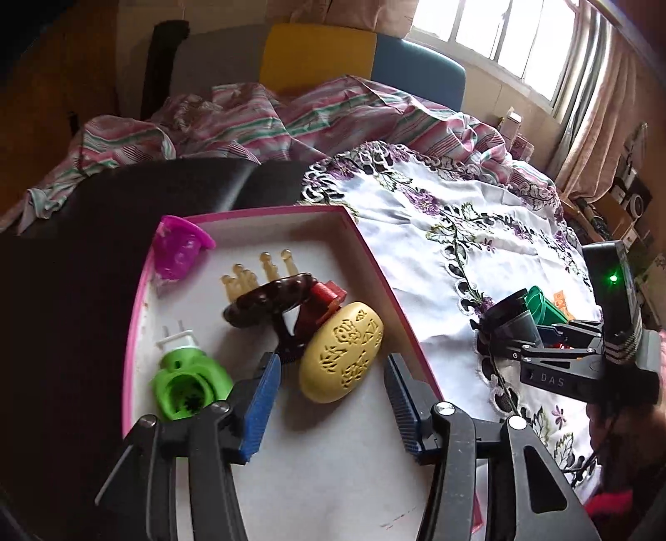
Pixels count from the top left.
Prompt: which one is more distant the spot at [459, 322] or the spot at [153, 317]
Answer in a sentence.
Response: Of the two, the spot at [459, 322] and the spot at [153, 317], the farther is the spot at [459, 322].

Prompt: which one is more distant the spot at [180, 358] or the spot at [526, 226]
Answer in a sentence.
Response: Of the two, the spot at [180, 358] and the spot at [526, 226], the farther is the spot at [526, 226].

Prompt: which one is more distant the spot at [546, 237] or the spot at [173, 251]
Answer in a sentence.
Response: Of the two, the spot at [546, 237] and the spot at [173, 251], the farther is the spot at [546, 237].

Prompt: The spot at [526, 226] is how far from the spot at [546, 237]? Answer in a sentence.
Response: The spot at [546, 237] and the spot at [526, 226] sit about 8 cm from each other.

